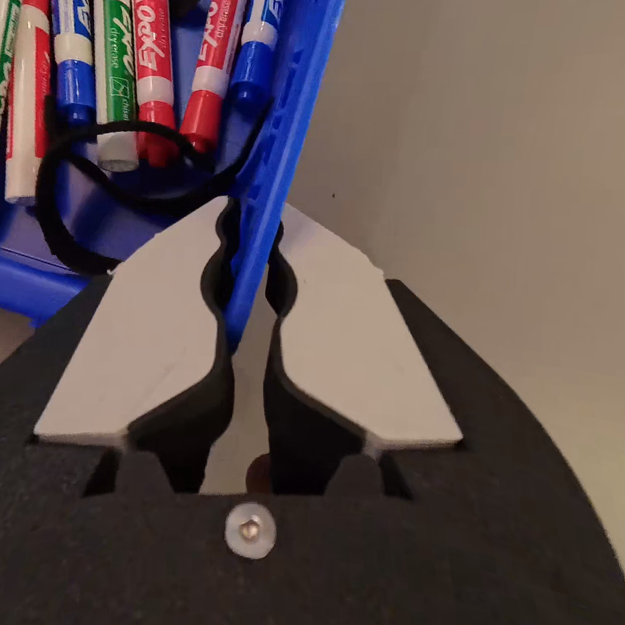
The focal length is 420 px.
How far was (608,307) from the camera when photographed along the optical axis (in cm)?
22.0

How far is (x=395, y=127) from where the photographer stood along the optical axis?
20.7 cm

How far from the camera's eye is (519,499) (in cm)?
6.6

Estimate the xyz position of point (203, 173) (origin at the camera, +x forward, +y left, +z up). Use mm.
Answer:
(186, 53, 66)

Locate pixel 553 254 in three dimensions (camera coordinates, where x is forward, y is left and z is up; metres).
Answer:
(0.217, -0.110, 0.031)

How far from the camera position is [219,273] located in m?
0.096

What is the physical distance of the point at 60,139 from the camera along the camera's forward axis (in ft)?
0.491

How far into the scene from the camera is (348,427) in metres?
0.070

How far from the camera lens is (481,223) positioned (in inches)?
8.35

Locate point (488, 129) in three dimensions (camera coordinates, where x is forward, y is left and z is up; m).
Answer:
(0.215, -0.086, 0.094)

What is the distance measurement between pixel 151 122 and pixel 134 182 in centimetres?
3.0

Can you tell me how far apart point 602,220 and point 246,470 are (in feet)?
0.666

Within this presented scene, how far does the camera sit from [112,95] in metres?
0.163

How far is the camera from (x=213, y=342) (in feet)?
0.255
